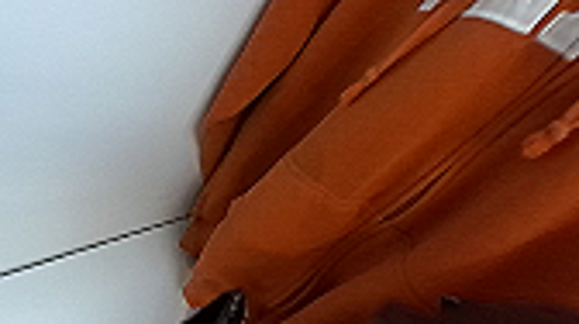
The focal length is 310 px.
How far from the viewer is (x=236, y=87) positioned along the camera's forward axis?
1.197 ft

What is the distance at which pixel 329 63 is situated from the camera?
1.092 ft

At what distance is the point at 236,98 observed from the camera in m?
0.369

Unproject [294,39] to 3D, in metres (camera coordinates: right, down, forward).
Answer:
(0.010, -0.143, 0.337)

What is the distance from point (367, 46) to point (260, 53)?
118 millimetres

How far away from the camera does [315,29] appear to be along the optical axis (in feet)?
1.107

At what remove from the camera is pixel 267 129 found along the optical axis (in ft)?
1.298

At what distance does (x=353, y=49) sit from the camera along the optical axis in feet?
1.029

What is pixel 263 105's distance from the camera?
387mm

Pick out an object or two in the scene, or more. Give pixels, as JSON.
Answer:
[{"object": "white wardrobe wall", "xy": [94, 129]}, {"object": "garment", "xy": [404, 174]}]

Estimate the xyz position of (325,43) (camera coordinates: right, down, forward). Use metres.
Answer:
(0.042, -0.135, 0.326)

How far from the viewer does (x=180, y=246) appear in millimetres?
532

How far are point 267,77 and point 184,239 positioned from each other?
327 millimetres
